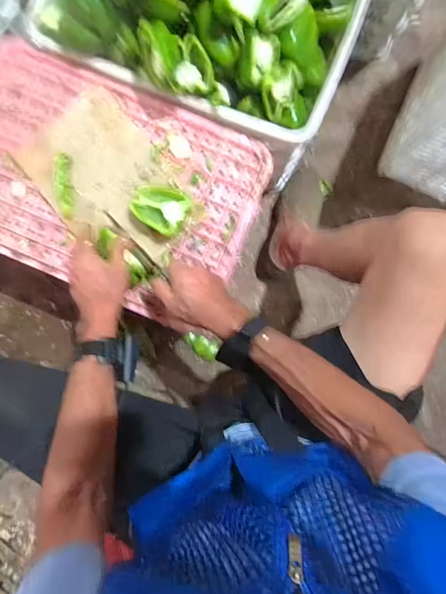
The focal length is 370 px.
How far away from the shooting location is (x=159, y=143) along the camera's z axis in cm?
62.3

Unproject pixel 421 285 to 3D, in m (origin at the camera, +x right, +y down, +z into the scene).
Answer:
(0.224, -0.013, 0.412)

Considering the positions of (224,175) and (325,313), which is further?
(325,313)

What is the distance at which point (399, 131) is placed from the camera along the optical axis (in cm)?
82.8

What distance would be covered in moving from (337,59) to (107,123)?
0.406 meters

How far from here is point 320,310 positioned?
0.883 metres

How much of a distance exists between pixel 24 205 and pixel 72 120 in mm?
165

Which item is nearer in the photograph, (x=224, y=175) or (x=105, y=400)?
(x=105, y=400)

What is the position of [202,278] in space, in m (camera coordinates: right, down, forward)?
(-0.029, -0.026, 0.515)

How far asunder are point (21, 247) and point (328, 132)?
784 mm

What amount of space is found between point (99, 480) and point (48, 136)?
0.542 metres

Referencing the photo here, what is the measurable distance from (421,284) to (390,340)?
0.263ft

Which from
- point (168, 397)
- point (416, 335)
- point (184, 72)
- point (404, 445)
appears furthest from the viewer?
point (168, 397)

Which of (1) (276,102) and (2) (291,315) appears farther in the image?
(2) (291,315)

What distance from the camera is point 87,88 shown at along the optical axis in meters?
0.624

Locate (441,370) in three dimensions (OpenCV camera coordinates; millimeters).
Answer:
(531, 180, 890)

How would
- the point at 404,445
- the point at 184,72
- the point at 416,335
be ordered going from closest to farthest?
the point at 404,445 < the point at 416,335 < the point at 184,72

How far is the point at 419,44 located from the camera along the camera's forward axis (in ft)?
2.917

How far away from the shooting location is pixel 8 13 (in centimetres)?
63.9

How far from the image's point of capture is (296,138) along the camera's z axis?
1.958ft

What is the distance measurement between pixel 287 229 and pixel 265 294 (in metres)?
0.168

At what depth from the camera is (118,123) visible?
625 mm

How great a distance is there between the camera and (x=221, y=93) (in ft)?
1.991
